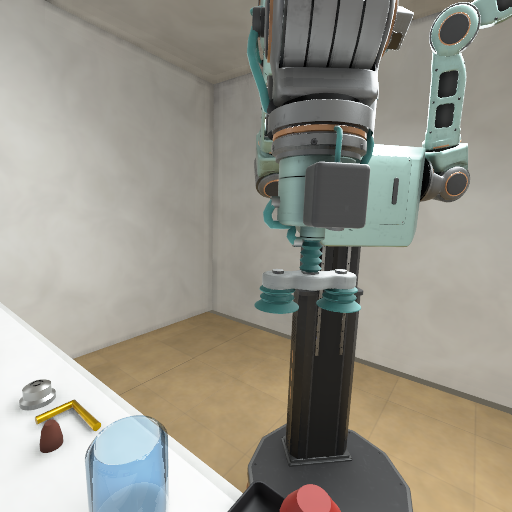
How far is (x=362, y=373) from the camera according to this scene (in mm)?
2171

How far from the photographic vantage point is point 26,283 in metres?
1.95

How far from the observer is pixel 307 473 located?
3.431ft

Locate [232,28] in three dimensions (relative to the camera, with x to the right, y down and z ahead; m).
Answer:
(-0.167, -1.621, 2.073)

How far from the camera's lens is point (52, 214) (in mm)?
2022

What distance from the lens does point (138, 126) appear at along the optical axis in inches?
95.90

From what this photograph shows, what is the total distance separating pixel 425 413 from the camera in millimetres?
1757

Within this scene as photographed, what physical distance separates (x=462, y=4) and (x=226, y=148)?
100.71 inches

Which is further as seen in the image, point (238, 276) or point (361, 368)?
point (238, 276)

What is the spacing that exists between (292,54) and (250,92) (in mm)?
2958

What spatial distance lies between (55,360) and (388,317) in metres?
2.17

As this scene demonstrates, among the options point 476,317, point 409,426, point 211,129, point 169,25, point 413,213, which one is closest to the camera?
point 413,213

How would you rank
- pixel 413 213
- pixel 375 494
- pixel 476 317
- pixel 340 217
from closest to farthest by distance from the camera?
pixel 340 217 < pixel 413 213 < pixel 375 494 < pixel 476 317

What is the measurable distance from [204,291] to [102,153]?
1693 millimetres

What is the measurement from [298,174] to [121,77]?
8.907 ft

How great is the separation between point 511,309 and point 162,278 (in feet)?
8.78

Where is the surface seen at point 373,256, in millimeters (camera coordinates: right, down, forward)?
(905, 4, 2241)

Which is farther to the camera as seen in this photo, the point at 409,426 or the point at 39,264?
the point at 39,264

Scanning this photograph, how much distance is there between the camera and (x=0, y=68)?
172.2 cm

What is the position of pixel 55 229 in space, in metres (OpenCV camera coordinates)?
(-1.411, -0.187, 2.047)

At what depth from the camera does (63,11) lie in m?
1.93

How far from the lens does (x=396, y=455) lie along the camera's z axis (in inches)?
56.92

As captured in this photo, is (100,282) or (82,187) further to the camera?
(100,282)
